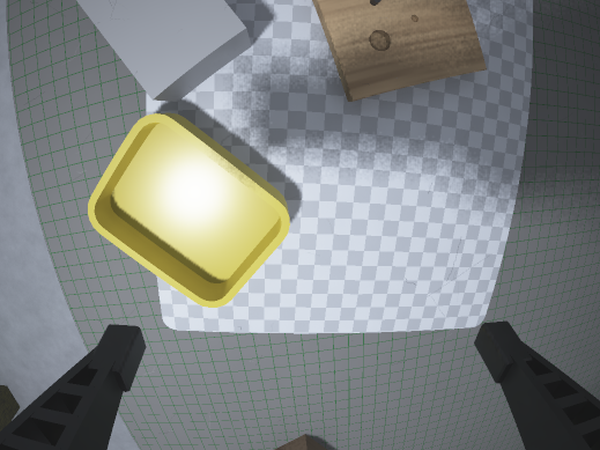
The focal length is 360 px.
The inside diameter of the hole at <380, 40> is 1.2cm.
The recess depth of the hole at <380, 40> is 0.8cm.
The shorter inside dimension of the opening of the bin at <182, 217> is 6.6cm.
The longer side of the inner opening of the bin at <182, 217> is 8.8cm.
